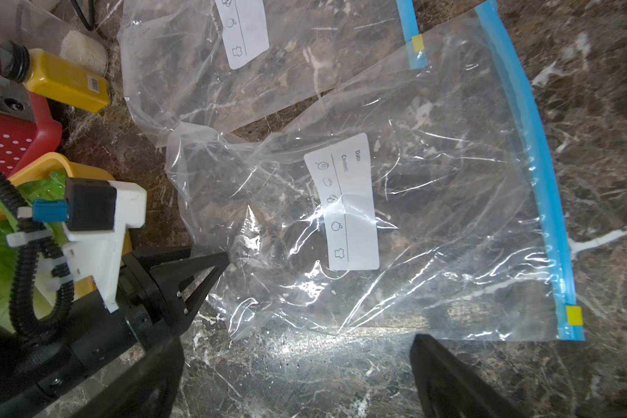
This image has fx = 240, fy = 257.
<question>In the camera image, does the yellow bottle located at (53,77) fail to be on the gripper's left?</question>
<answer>No.</answer>
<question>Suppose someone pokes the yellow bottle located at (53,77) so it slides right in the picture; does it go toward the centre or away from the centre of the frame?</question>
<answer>Toward the centre.</answer>
